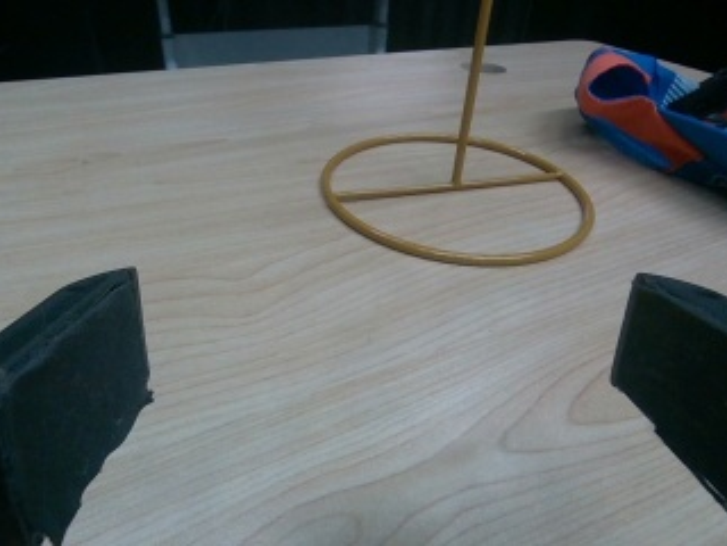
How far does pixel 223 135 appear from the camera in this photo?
350mm

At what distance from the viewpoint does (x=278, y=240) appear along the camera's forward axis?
24.6 cm

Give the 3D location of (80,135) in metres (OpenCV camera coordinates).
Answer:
(-0.202, -0.098, 0.336)

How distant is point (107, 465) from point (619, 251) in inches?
9.79

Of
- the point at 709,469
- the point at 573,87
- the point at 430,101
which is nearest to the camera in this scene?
the point at 709,469

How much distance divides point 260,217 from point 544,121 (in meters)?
0.276

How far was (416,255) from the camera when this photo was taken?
9.58 inches

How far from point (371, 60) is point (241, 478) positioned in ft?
1.666

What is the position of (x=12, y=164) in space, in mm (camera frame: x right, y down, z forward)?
(-220, -68, 293)

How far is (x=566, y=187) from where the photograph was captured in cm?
31.5

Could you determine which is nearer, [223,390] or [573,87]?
[223,390]

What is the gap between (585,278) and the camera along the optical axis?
23.8cm

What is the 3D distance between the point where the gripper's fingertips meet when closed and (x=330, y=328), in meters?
0.087

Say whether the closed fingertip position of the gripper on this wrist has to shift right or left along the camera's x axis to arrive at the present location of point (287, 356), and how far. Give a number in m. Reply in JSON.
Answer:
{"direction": "left", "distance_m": 0.032}

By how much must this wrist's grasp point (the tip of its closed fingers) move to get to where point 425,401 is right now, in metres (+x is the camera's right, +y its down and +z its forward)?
(0.018, 0.038, 0.058)

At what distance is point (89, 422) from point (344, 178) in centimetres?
25.1

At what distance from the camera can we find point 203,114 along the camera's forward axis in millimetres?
382

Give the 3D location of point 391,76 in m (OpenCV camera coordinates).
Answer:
(0.028, -0.201, 0.504)

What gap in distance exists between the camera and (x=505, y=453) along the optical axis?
0.516 feet

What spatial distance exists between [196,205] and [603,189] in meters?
0.249

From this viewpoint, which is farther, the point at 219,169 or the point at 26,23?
the point at 26,23

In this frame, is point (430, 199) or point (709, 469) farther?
point (430, 199)

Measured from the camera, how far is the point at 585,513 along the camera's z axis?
14.3cm

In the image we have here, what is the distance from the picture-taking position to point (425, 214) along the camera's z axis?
277 mm

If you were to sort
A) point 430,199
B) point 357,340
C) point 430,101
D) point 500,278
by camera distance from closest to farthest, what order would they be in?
point 357,340, point 500,278, point 430,199, point 430,101

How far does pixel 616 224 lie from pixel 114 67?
1.600m

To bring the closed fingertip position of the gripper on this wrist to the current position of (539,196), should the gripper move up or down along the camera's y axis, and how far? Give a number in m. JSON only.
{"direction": "up", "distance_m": 0.052}
